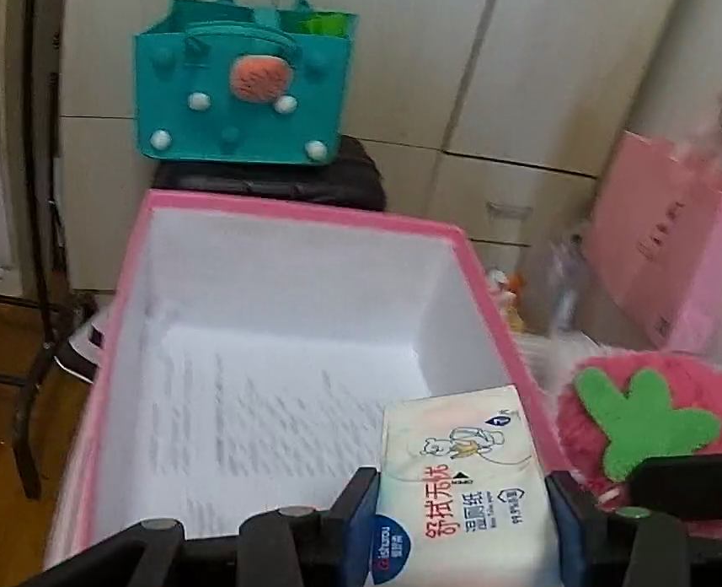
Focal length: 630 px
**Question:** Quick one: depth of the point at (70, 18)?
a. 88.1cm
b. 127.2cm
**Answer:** a.

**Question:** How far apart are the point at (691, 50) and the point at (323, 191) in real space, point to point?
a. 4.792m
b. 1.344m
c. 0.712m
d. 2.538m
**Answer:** c.

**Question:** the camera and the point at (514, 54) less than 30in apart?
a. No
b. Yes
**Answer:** a.

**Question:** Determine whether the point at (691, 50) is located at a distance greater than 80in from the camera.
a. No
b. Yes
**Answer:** a.

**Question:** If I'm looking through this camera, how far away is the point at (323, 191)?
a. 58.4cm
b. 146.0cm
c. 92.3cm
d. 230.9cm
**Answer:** c.

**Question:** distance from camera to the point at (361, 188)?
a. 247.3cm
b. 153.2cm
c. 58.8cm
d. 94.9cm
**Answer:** d.

